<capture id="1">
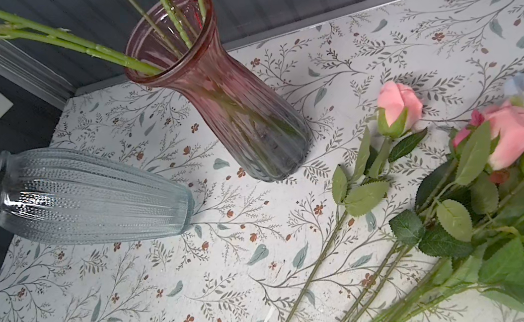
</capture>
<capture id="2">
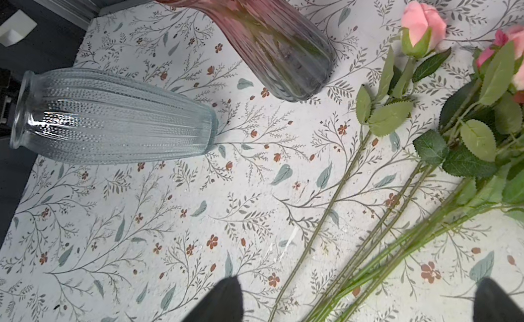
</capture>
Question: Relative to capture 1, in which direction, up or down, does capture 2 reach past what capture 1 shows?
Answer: Down.

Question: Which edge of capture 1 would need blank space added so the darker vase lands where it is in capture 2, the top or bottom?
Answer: Bottom.

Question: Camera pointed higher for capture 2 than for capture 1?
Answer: No.

